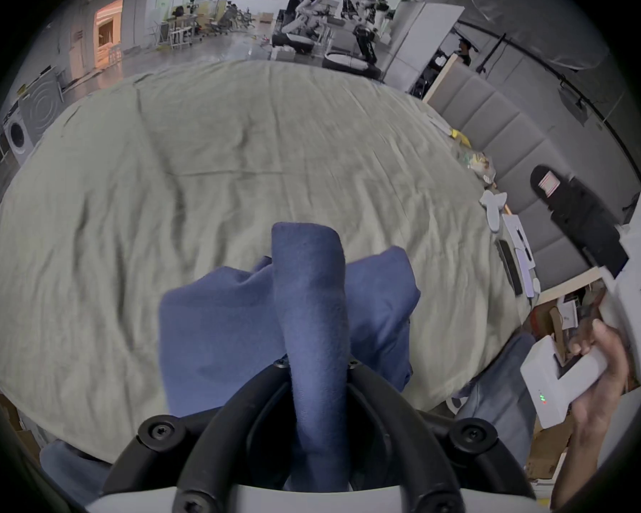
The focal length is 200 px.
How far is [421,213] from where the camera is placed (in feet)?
1.141

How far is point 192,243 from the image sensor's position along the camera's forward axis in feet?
0.664

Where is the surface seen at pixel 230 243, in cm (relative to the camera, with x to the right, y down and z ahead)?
(-10.1, -1.5, 21.7)

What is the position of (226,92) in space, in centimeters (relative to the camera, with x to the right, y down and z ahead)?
(-23.3, -41.3, 36.7)

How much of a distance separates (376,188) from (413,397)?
32.5cm

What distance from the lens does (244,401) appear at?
0.059 m

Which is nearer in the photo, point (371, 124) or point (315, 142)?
point (315, 142)

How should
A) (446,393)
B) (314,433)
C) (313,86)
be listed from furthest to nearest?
(313,86), (446,393), (314,433)

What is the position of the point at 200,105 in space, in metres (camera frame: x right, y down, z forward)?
(-0.263, -0.335, 0.319)

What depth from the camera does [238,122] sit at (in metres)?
0.316

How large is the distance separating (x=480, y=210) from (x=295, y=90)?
625mm

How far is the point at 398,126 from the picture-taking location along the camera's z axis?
51.2 centimetres

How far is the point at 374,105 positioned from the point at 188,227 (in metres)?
0.665

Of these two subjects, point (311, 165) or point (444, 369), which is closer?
point (444, 369)

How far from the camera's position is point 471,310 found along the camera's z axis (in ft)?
0.953

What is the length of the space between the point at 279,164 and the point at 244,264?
17.1 centimetres

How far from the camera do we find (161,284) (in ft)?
0.571

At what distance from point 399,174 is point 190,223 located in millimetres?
384

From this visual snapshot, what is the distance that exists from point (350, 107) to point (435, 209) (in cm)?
37.4

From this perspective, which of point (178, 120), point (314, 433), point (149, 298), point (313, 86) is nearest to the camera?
point (314, 433)

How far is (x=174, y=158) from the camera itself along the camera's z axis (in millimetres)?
242

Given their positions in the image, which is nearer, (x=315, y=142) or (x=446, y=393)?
(x=446, y=393)

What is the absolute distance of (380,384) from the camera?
69 millimetres
